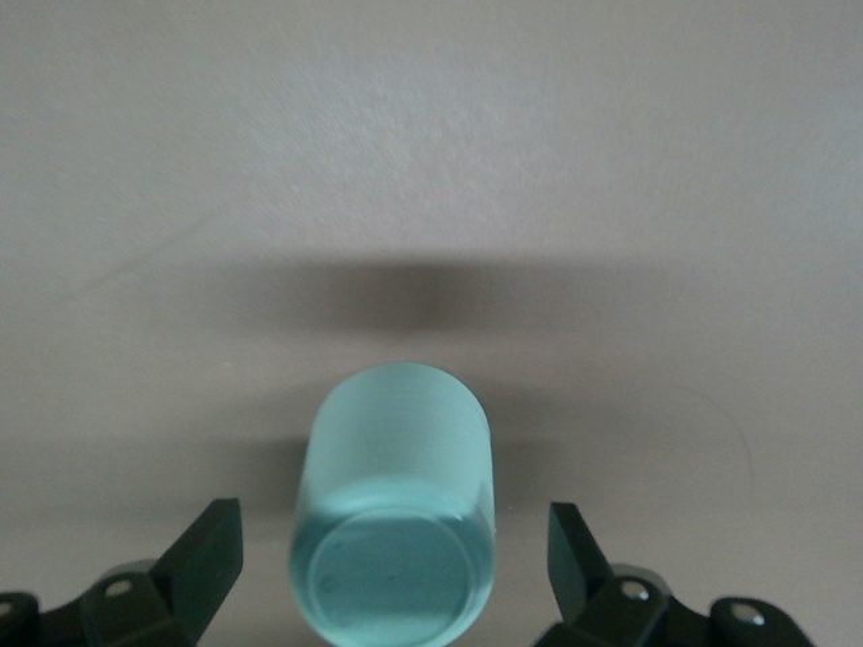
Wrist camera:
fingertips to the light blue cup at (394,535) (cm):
3.0
